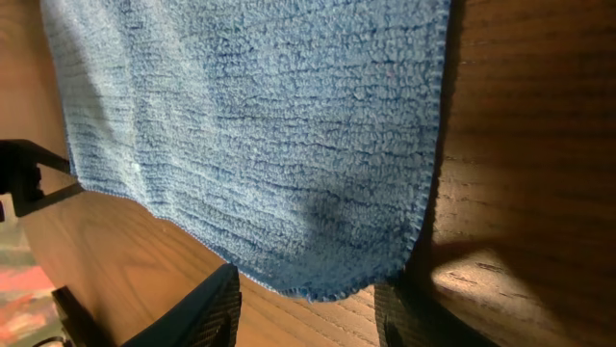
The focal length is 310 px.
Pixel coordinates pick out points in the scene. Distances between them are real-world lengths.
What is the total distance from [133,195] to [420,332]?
19.1 cm

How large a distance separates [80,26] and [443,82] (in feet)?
0.70

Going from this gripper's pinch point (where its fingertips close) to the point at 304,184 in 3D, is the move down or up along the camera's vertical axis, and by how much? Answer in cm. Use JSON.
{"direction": "up", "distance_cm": 3.1}

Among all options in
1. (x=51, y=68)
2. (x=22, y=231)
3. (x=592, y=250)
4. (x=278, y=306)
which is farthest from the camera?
(x=22, y=231)

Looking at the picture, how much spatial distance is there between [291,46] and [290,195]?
0.05 metres

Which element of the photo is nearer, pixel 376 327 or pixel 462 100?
pixel 462 100

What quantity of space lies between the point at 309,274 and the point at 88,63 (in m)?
0.19

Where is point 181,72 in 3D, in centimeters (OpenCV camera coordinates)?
(-5.2, -4.2, 13.0)

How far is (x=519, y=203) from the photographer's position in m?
0.07

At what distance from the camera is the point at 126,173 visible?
19.5 centimetres

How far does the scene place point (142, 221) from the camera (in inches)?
8.44

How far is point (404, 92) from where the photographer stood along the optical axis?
0.246 feet

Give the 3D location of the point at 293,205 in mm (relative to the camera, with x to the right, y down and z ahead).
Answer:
(-4, 12, 107)

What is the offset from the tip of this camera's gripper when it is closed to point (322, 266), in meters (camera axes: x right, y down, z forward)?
(0.006, -0.004, 0.009)

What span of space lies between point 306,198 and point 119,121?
5.57 inches

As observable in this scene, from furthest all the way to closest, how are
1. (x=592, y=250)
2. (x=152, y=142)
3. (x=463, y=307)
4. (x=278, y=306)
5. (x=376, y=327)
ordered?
(x=152, y=142)
(x=278, y=306)
(x=376, y=327)
(x=463, y=307)
(x=592, y=250)

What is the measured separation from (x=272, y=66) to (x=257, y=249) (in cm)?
7.0

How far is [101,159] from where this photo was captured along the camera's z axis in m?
0.21

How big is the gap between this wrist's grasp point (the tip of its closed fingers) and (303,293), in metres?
0.01

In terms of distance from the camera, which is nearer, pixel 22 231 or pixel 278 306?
pixel 278 306

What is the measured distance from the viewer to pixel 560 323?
0.223 feet

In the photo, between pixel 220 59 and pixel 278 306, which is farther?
pixel 278 306

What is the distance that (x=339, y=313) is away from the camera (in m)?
0.11

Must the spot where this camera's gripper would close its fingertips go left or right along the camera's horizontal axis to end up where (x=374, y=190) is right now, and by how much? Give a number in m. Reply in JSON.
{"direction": "right", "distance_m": 0.020}

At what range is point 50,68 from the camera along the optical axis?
265 millimetres

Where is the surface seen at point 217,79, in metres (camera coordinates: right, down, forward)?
(-0.033, -0.034, 0.115)

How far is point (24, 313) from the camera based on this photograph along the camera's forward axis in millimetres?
1029
